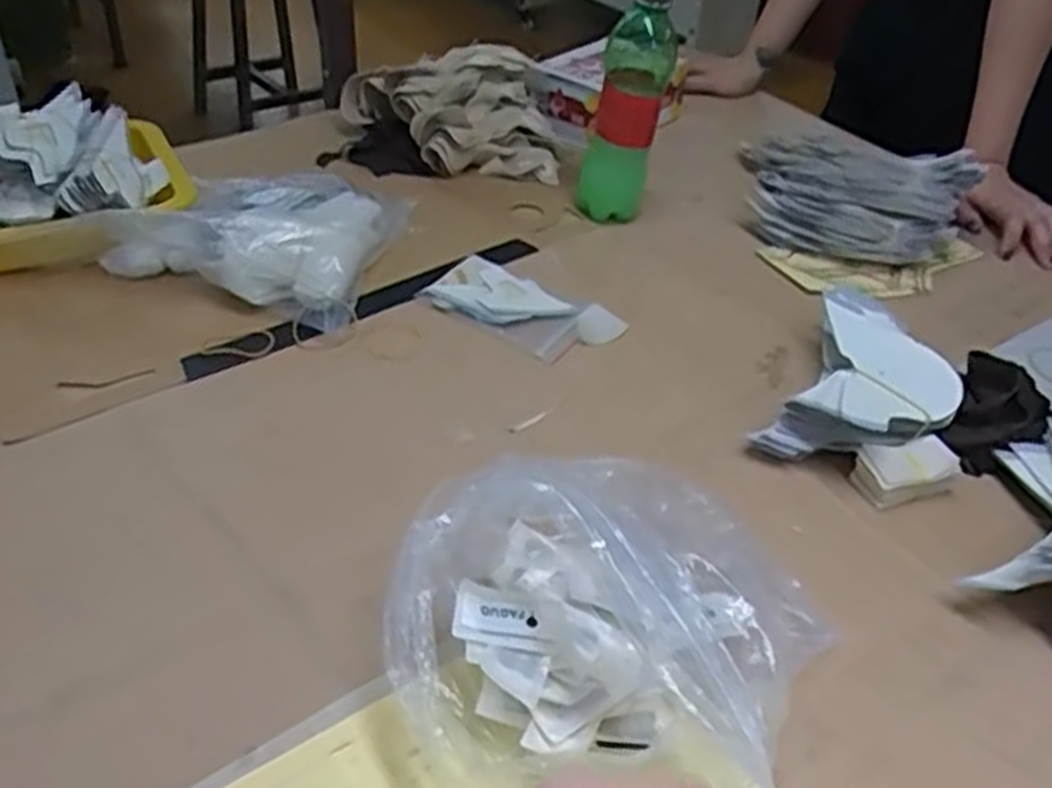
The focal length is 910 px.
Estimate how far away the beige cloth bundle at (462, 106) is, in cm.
90.2
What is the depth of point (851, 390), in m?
0.609
